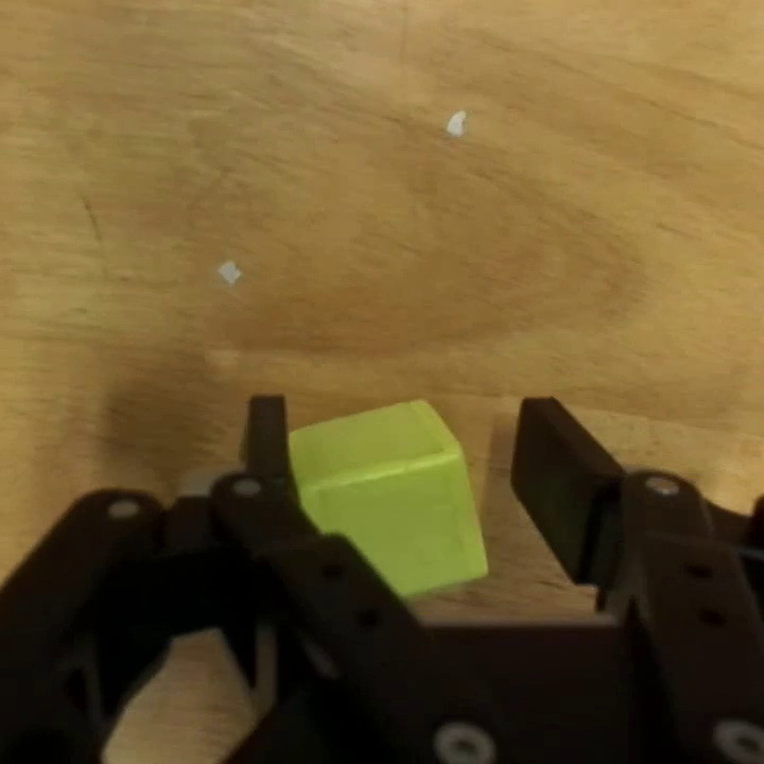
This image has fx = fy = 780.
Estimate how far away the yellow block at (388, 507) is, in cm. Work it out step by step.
Real span ≈ 3.9 cm
Endpoints: (365, 413), (411, 595)
Span in the image = √((411 − 365)² + (595 − 413)²) = 188 px
Depth = focal length × real span / span in the image = 780 × 3.9 / 188 = 16.2 cm
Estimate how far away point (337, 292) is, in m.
0.183
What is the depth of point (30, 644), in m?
0.088
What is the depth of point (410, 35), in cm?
17.5
